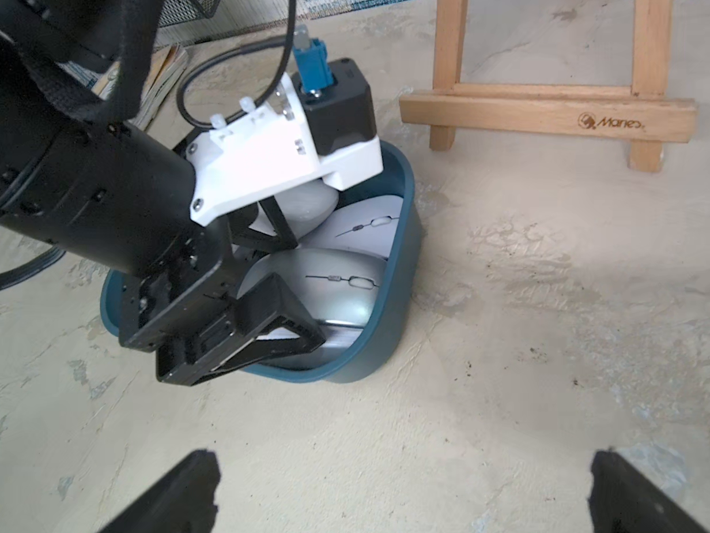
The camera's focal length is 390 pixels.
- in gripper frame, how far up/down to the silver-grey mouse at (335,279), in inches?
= down: 1.5
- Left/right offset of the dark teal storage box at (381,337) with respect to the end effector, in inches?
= left: 0.6
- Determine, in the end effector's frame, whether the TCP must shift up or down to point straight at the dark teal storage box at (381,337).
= down
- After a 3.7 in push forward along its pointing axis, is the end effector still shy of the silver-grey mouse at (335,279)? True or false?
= true
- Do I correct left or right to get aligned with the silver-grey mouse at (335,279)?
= left
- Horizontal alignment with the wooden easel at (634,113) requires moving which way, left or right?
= right
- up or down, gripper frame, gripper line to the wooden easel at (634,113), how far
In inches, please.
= up: 2.2
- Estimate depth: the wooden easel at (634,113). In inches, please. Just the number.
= 9.2
